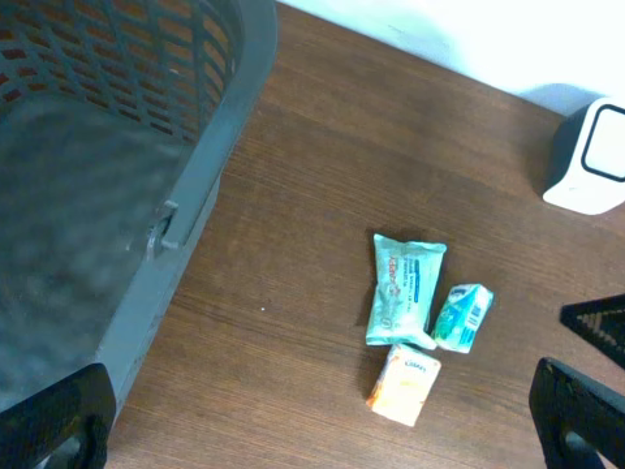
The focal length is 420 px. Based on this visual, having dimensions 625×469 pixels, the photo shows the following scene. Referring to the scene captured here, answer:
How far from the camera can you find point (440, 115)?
0.567 metres

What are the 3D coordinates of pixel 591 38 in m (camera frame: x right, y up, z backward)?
(0.320, 0.225, -0.470)

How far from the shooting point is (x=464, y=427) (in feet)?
1.574

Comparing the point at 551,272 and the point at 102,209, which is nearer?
the point at 102,209

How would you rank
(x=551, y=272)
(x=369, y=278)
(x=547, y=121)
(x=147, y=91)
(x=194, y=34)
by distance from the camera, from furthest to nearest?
(x=547, y=121) > (x=551, y=272) > (x=369, y=278) > (x=147, y=91) > (x=194, y=34)

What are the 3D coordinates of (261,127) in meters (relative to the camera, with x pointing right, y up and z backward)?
(-0.063, 0.133, -0.525)

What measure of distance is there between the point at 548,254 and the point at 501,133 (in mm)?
176

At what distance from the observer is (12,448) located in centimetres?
6.8

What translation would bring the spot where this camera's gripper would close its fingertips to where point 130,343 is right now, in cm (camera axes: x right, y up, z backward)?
(-8.6, -1.7, -10.3)

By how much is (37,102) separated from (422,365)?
1.694ft

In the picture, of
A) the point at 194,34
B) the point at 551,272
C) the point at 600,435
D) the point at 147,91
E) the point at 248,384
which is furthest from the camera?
the point at 551,272

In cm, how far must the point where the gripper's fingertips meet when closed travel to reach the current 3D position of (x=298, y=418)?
39.8

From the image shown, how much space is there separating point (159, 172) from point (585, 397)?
1.560ft

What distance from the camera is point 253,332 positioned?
18.47 inches

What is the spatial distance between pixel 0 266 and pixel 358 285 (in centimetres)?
38.0

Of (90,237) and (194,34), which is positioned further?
(90,237)

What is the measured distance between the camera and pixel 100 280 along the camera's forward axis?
17.69 inches

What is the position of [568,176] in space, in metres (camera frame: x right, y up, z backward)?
(0.314, 0.071, -0.506)

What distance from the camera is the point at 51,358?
1.394 ft

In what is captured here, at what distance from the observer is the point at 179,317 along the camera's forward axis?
0.461 m

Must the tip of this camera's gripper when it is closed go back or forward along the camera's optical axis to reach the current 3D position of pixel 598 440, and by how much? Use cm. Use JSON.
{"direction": "back", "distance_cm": 2.4}

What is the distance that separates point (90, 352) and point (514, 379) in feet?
1.568

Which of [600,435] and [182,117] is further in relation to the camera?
[182,117]

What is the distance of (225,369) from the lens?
45.7 cm

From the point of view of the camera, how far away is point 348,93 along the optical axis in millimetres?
553

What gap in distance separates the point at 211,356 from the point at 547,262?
1.430 ft

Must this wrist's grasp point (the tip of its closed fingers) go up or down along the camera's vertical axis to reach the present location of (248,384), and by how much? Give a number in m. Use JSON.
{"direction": "down", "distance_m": 0.128}
